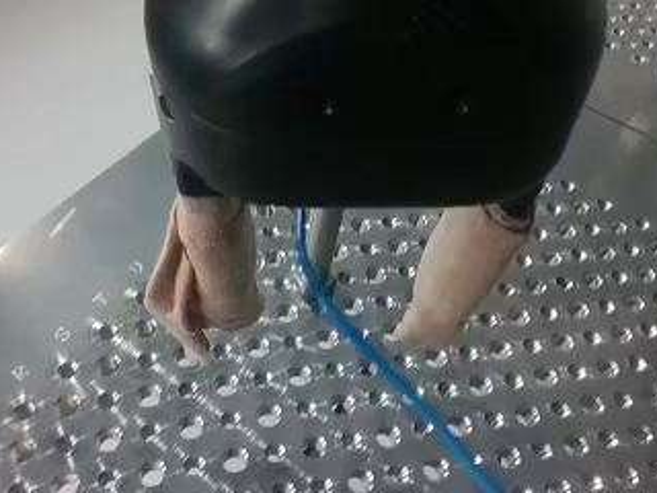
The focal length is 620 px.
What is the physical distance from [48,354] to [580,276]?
0.757ft

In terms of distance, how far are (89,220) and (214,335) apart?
0.080 meters

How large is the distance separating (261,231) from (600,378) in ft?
0.512

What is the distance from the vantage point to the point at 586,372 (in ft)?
0.854

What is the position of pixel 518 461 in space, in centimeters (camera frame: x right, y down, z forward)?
(7.0, 8.0, 23.2)

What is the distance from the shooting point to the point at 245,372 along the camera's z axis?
0.238m

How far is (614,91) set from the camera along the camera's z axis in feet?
1.255

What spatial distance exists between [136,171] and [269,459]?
15.0 centimetres

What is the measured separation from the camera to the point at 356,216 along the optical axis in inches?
11.62

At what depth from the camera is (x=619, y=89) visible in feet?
1.259

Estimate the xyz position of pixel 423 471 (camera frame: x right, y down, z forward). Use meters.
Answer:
(0.034, 0.081, 0.225)

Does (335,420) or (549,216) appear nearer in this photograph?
(335,420)

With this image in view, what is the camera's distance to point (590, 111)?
36.7 centimetres

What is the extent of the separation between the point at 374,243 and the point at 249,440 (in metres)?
0.108

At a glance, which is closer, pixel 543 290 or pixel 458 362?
pixel 458 362

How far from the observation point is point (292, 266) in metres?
0.272

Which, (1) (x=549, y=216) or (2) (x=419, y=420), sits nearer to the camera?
(2) (x=419, y=420)

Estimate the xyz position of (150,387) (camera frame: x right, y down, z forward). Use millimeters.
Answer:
(-67, 53, 231)

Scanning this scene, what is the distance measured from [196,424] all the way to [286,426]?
1.30 inches

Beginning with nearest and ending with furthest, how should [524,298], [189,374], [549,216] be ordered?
[189,374] → [524,298] → [549,216]

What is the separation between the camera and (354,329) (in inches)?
10.14

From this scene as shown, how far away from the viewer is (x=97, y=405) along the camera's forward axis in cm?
22.2

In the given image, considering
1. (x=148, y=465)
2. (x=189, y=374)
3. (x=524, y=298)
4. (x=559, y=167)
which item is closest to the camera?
(x=148, y=465)
